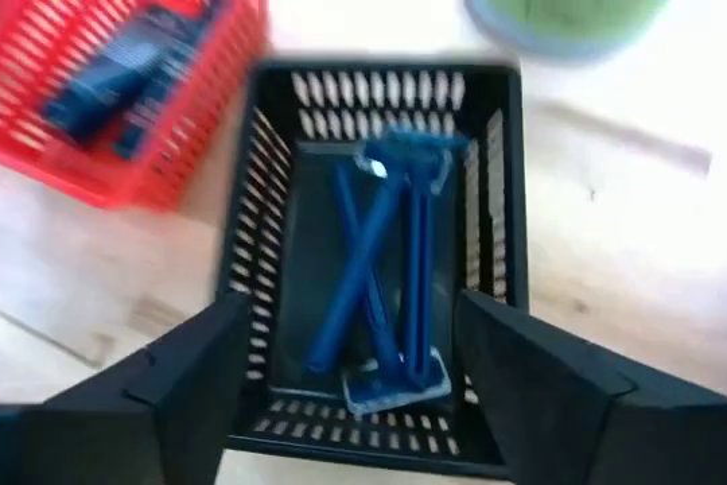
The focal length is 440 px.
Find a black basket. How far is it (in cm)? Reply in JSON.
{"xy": [321, 103], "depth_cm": 20.5}
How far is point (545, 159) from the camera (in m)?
0.22
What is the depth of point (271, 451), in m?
0.15
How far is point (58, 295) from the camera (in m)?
0.23
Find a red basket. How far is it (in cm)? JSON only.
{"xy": [55, 31], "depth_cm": 23.2}
